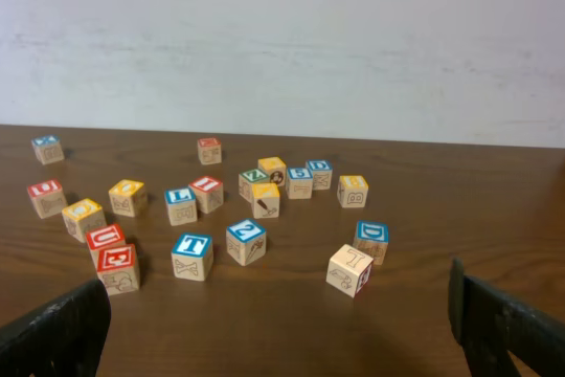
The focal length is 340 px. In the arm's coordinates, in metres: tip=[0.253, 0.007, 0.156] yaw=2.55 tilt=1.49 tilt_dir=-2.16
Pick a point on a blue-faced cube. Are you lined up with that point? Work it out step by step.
Blue-faced cube: pixel (191, 251)
Spot straight below the gripper: below the image
Offset right in the image: about -0.076 m
Offset up in the image: about 0.173 m
Image right, in the arm's axes = (cos(yaw), sin(yaw)) = (cos(2.55), sin(2.55)) = (-0.830, 0.558)
Image up, in the arm's axes = (-sin(yaw), cos(yaw)) = (-0.558, -0.830)
Move = offset right * image right + offset up * image up = -0.076 * (-0.830, 0.558) + 0.173 * (-0.558, -0.830) = (-0.033, -0.186) m
Target = tip + move = (0.253, 0.007) + (-0.033, -0.186) = (0.220, -0.179) m
Distance to move = sqrt((-0.033)^2 + (-0.186)^2) = 0.189 m
Lined up (within 0.02 m)? 0.189 >= 0.02, so no
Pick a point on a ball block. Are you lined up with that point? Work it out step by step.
Ball block: pixel (353, 184)
Spot straight below the gripper: below the image
Offset right in the image: about 0.095 m
Offset up in the image: about 0.307 m
Image right, in the arm's axes = (cos(yaw), sin(yaw)) = (cos(2.55), sin(2.55)) = (-0.830, 0.558)
Image up, in the arm's axes = (-sin(yaw), cos(yaw)) = (-0.558, -0.830)
Move = offset right * image right + offset up * image up = 0.095 * (-0.830, 0.558) + 0.307 * (-0.558, -0.830) = (-0.250, -0.202) m
Target = tip + move = (0.253, 0.007) + (-0.250, -0.202) = (0.003, -0.195) m
Distance to move = sqrt((-0.250)^2 + (-0.202)^2) = 0.321 m
Lined up (within 0.02 m)? 0.321 >= 0.02, so no
